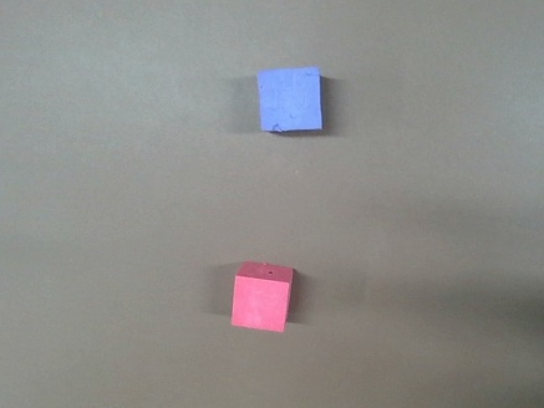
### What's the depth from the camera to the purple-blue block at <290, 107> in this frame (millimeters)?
481

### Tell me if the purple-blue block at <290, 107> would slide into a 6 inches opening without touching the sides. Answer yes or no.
Yes.

